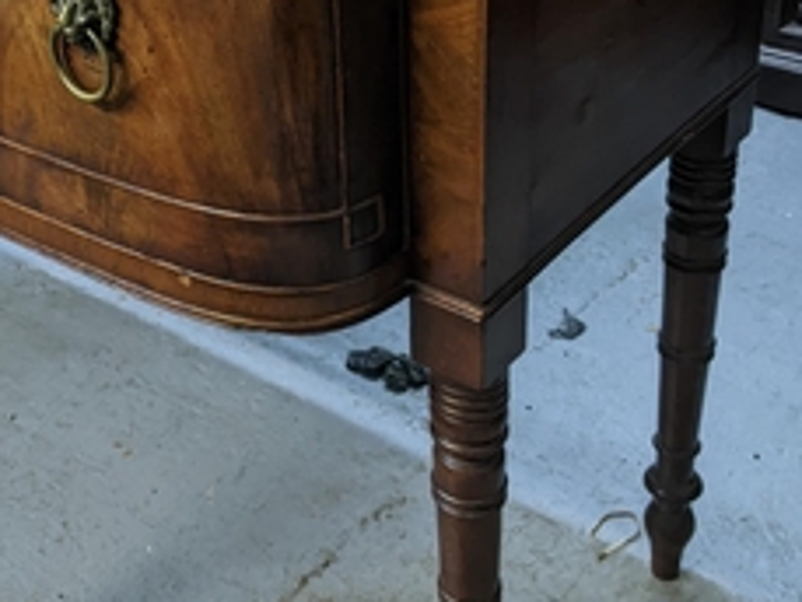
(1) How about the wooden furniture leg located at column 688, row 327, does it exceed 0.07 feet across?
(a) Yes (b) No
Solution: a
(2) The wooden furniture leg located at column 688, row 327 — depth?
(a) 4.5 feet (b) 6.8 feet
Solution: b
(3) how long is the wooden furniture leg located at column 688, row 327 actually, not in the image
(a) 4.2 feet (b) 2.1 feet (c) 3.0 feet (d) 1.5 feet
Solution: d
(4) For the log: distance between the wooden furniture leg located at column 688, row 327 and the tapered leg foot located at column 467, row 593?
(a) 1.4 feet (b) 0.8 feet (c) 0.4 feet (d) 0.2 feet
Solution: a
